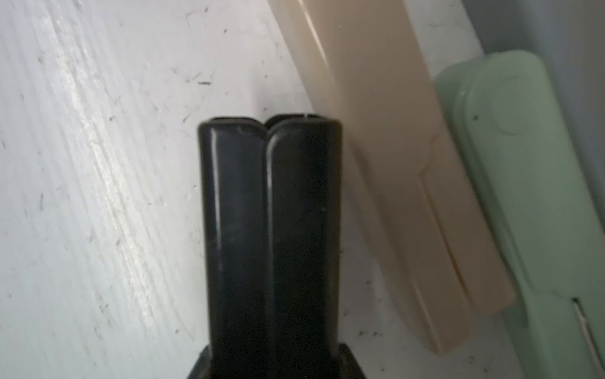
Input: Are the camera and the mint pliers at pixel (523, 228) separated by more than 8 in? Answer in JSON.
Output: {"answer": false}
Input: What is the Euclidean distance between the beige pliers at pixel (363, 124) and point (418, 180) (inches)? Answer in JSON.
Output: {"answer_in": 1.0}
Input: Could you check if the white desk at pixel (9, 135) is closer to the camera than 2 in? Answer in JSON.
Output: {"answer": false}
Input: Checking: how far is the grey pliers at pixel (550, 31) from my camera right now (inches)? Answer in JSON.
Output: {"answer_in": 4.2}
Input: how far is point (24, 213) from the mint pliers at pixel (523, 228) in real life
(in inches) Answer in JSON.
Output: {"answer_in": 6.5}
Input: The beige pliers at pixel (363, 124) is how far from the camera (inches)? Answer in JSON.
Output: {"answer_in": 3.8}
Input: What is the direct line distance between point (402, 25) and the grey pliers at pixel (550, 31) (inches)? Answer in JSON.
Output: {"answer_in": 1.9}
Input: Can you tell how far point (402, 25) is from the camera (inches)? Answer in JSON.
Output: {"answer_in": 3.7}
